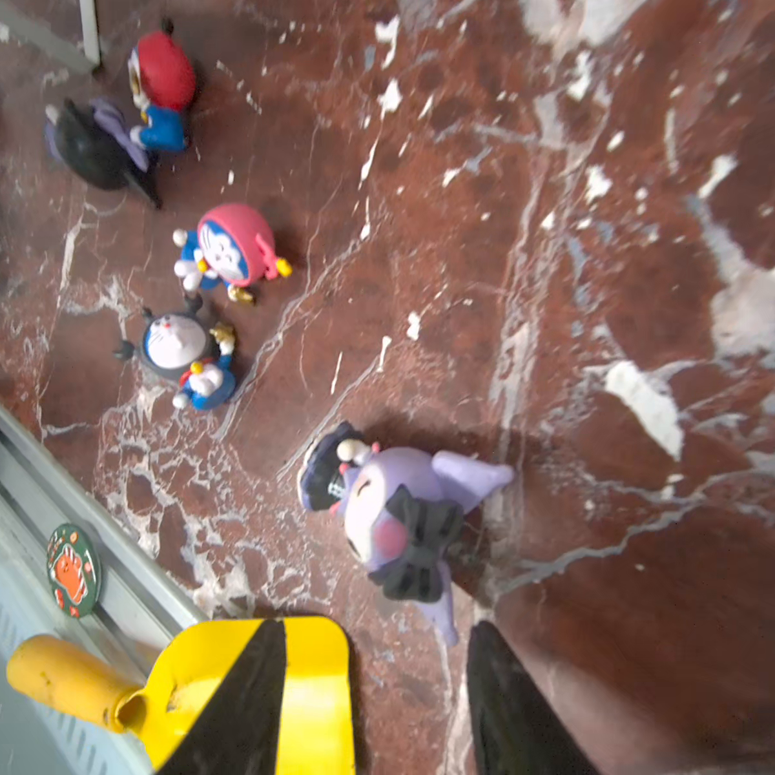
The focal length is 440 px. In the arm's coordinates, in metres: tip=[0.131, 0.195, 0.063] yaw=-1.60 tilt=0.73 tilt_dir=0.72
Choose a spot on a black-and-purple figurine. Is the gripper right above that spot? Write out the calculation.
Black-and-purple figurine: pixel (95, 147)
Where the gripper would land: (419, 593)
Error right in the image ≈ -0.170 m
Error up in the image ≈ 0.165 m
Image right, in the arm's axes = (cos(yaw), sin(yaw)) = (cos(-1.60), sin(-1.60)) = (-0.029, -1.000)
Image up, in the arm's axes = (-sin(yaw), cos(yaw)) = (1.000, -0.029)
Move = error right × image right + error up × image up = -0.170 × (-0.029, -1.000) + 0.165 × (1.000, -0.029) = (0.170, 0.165) m
Goal = tip + move = (0.131, 0.195) + (0.170, 0.165) = (0.301, 0.360) m
Length of the move = √(0.170² + 0.165²) = 0.237 m
Lined up (within 0.02 m)? 0.237 ≥ 0.02, so no
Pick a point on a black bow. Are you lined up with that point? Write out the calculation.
Black bow: pixel (403, 516)
Where the gripper would land: (419, 593)
Error right in the image ≈ -0.004 m
Error up in the image ≈ 0.019 m
Image right, in the arm's axes = (cos(yaw), sin(yaw)) = (cos(-1.60), sin(-1.60)) = (-0.029, -1.000)
Image up, in the arm's axes = (-sin(yaw), cos(yaw)) = (1.000, -0.029)
Move = error right × image right + error up × image up = -0.004 × (-0.029, -1.000) + 0.019 × (1.000, -0.029) = (0.019, 0.003) m
Goal = tip + move = (0.131, 0.195) + (0.019, 0.003) = (0.150, 0.198) m
Length of the move = √(0.019² + 0.003²) = 0.019 m
Lined up (within 0.02 m)? 0.019 < 0.02, so yes
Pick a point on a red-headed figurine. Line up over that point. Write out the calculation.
Red-headed figurine: pixel (163, 80)
Where the gripper would land: (419, 593)
Error right in the image ≈ -0.127 m
Error up in the image ≈ 0.185 m
Image right, in the arm's axes = (cos(yaw), sin(yaw)) = (cos(-1.60), sin(-1.60)) = (-0.029, -1.000)
Image up, in the arm's axes = (-sin(yaw), cos(yaw)) = (1.000, -0.029)
Move = error right × image right + error up × image up = -0.127 × (-0.029, -1.000) + 0.185 × (1.000, -0.029) = (0.189, 0.122) m
Goal = tip + move = (0.131, 0.195) + (0.189, 0.122) = (0.320, 0.317) m
Length of the move = √(0.189² + 0.122²) = 0.225 m
Lined up before the move (within 0.02 m)? 0.225 ≥ 0.02, so no
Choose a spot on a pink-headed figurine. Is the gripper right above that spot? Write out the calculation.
Pink-headed figurine: pixel (228, 245)
Where the gripper would land: (419, 593)
Error right in the image ≈ -0.080 m
Error up in the image ≈ 0.105 m
Image right, in the arm's axes = (cos(yaw), sin(yaw)) = (cos(-1.60), sin(-1.60)) = (-0.029, -1.000)
Image up, in the arm's axes = (-sin(yaw), cos(yaw)) = (1.000, -0.029)
Move = error right × image right + error up × image up = -0.080 × (-0.029, -1.000) + 0.105 × (1.000, -0.029) = (0.107, 0.077) m
Goal = tip + move = (0.131, 0.195) + (0.107, 0.077) = (0.238, 0.272) m
Length of the move = √(0.107² + 0.077²) = 0.132 m
Lined up (within 0.02 m)? 0.132 ≥ 0.02, so no
